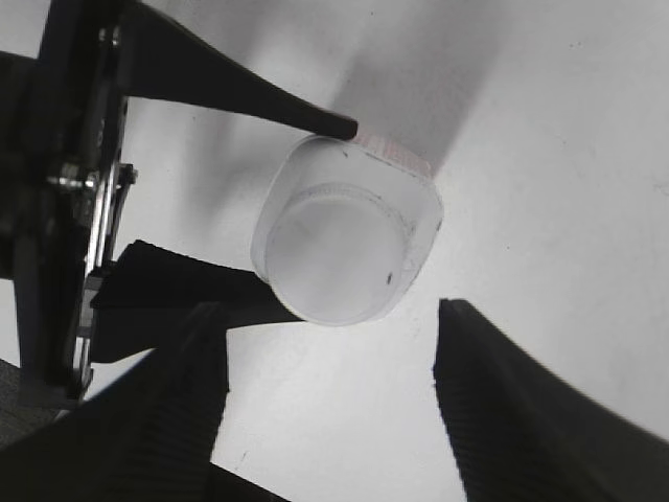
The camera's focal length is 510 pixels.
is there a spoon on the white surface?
No, no spoon there.
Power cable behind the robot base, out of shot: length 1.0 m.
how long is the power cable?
The power cable is 1.0 m long.
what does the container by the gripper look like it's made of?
It looks like translucent plastic.
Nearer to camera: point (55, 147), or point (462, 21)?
point (55, 147)
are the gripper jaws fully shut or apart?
Apart
